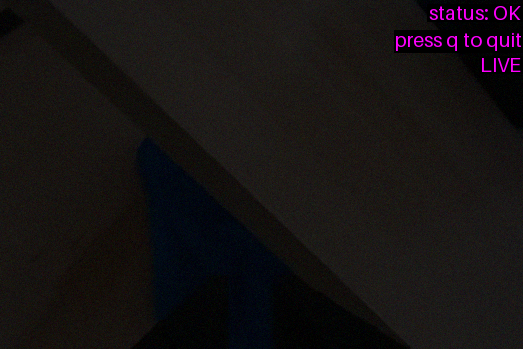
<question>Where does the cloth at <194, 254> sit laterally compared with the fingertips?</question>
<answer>Left 1.9 cm.</answer>
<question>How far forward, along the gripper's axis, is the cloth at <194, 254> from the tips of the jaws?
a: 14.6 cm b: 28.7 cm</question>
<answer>a</answer>
